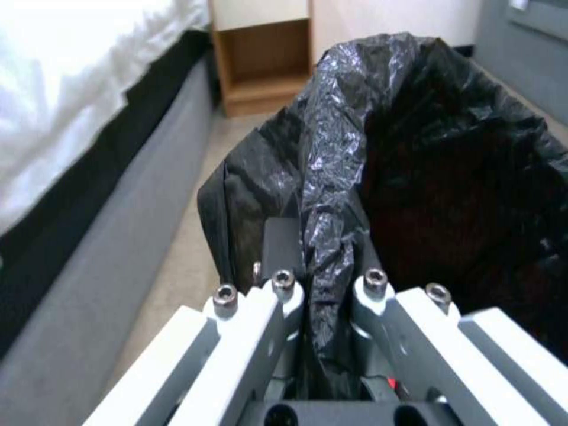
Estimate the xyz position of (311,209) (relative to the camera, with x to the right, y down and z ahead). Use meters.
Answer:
(0.010, -0.001, 0.105)

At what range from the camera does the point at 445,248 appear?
0.225 metres

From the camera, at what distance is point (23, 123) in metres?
0.354

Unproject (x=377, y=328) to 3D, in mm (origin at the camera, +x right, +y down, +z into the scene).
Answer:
(28, 26, 86)

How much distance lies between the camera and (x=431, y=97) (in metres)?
0.168

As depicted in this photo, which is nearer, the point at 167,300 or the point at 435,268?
the point at 435,268

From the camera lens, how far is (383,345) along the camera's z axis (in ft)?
0.282

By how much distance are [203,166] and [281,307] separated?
3.277 feet

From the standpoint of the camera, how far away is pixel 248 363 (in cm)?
6.7

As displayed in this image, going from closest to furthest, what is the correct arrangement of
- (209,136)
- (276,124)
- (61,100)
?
(276,124) → (61,100) → (209,136)

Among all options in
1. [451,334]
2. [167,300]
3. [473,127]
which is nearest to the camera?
[451,334]

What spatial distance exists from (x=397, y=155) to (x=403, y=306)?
0.127 metres

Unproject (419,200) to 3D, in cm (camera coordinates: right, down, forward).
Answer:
(10.0, -0.6, 21.0)

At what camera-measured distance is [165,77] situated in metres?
0.874

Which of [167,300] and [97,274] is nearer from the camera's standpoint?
[97,274]

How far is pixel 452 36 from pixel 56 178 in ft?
5.455

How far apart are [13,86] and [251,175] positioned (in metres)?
0.368

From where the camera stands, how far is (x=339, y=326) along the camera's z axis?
89mm

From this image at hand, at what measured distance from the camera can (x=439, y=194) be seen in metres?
0.208

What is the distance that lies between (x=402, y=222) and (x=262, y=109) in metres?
1.132

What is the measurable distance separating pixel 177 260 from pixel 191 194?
230mm

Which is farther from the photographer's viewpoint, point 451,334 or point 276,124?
point 276,124

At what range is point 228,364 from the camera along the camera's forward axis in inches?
2.62
